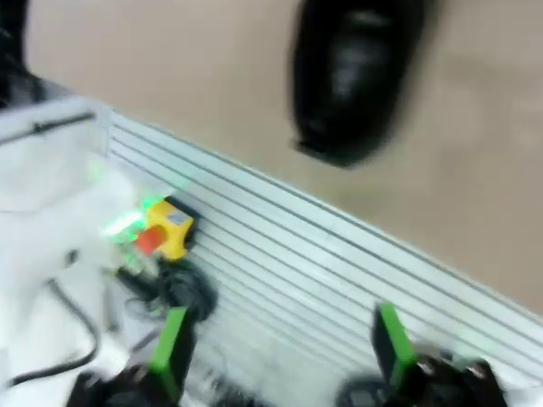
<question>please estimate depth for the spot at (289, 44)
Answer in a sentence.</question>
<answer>The spot at (289, 44) appears at a camera distance of 25.8cm.</answer>
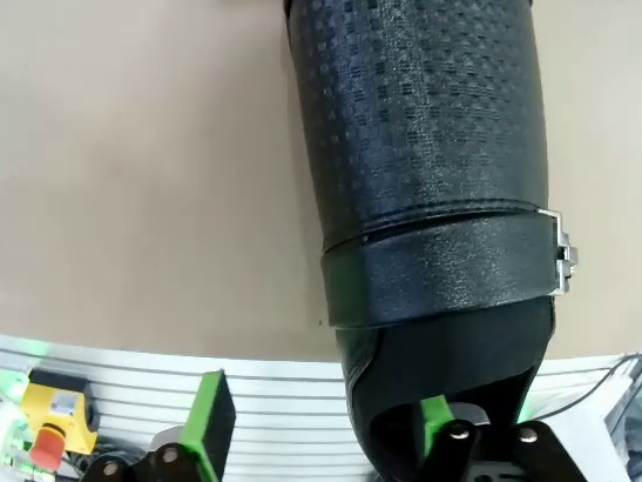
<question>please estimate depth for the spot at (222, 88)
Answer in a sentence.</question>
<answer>The spot at (222, 88) appears at a camera distance of 14.8cm.</answer>
